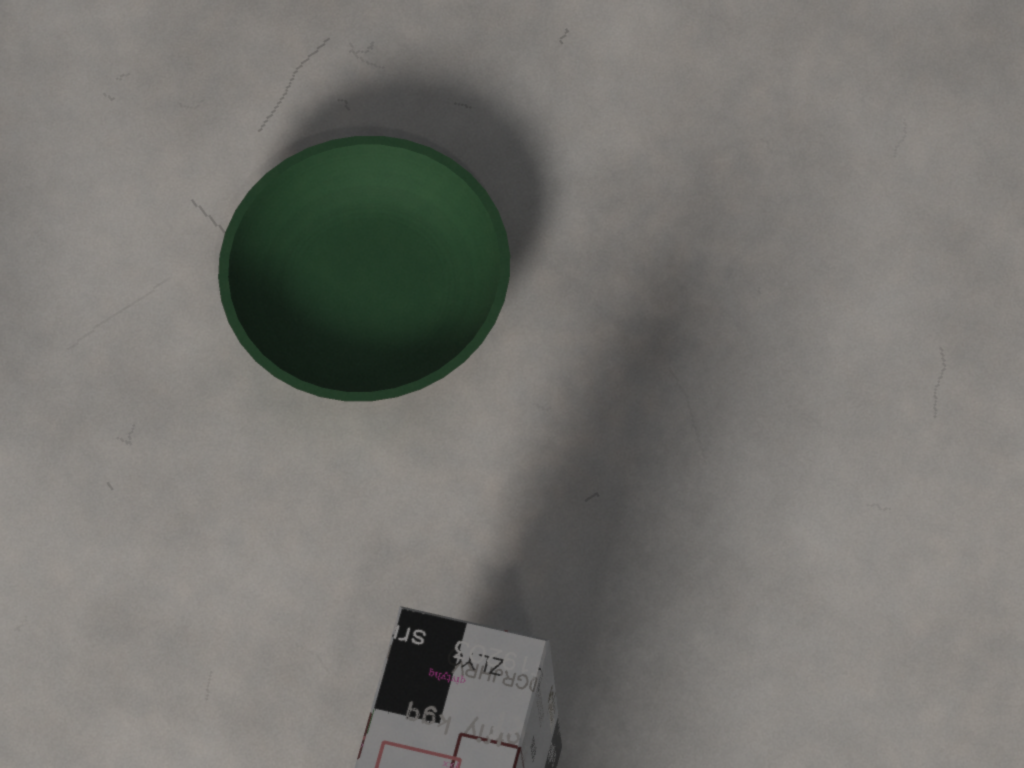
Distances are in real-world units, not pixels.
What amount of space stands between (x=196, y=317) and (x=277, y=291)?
0.085ft

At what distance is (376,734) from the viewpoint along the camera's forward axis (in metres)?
0.93

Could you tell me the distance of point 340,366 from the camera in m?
1.07

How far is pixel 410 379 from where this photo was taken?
3.462 feet

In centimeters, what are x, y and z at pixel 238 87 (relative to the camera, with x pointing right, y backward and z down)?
(-8.4, -111.1, -9.1)

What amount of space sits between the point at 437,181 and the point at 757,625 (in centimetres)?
16.5

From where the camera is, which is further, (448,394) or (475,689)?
(448,394)

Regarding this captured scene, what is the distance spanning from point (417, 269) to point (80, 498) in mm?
121

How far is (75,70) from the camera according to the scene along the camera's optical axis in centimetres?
111.6

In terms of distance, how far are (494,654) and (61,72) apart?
280 mm

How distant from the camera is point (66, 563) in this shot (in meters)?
1.05

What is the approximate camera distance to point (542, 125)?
1.10 meters

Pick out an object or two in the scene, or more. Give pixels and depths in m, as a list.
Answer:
- bowl (364,268): 1.081 m

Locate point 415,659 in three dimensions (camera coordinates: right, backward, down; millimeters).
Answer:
(-25, -936, 71)

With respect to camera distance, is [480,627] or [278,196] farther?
[278,196]

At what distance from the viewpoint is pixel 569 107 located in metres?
1.10

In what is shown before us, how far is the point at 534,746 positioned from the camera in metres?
0.95
